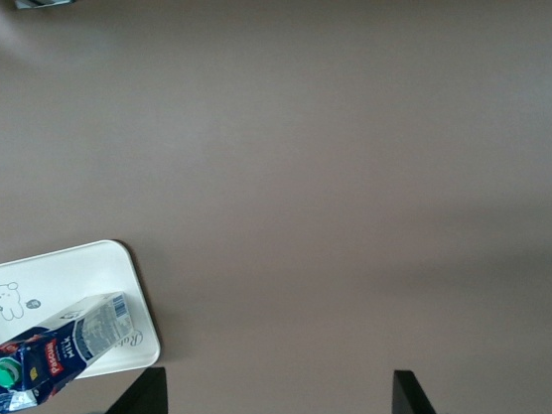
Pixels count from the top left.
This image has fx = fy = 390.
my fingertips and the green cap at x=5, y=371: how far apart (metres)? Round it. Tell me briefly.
0.44 metres, roughly.
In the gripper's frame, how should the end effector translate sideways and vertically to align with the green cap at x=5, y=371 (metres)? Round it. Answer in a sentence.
Move 0.33 metres to the left and 0.12 metres down.
